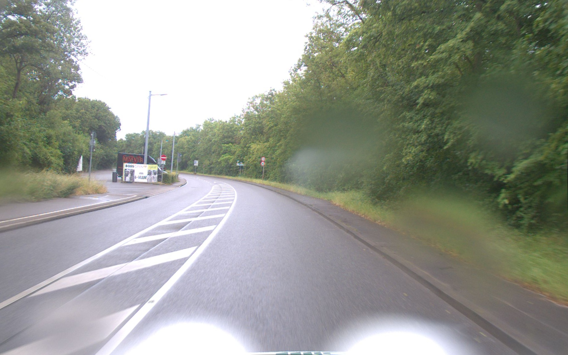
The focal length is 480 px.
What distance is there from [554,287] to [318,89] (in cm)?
4436

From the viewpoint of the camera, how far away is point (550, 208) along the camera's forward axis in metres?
11.5

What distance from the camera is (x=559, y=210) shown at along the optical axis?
11.4 m

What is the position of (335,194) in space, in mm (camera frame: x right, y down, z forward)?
(2815, 1114, 28527)

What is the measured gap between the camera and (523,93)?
1259 cm

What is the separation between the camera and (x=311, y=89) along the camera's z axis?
48493 millimetres

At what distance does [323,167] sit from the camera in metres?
36.4

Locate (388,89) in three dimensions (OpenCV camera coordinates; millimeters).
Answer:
(3535, -2877, 16883)

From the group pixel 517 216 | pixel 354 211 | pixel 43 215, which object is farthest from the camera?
pixel 354 211

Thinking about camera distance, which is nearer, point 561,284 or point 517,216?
point 561,284

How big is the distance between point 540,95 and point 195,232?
29.3ft

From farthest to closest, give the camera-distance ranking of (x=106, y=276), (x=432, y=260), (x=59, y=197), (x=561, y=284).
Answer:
1. (x=59, y=197)
2. (x=432, y=260)
3. (x=106, y=276)
4. (x=561, y=284)

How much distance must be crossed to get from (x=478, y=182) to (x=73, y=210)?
13693 mm

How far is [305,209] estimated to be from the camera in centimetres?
2155

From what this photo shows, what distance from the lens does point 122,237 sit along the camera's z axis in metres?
11.5

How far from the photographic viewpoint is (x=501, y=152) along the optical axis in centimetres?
1255

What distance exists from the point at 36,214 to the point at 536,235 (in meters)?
14.7

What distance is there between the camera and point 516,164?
11584 mm

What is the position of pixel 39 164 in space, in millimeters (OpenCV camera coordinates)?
(-19564, -758, 37555)

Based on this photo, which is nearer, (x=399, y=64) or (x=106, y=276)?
(x=106, y=276)

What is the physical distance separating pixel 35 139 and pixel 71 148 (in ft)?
59.1

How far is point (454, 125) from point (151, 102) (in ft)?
137

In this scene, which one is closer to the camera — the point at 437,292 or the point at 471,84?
the point at 437,292
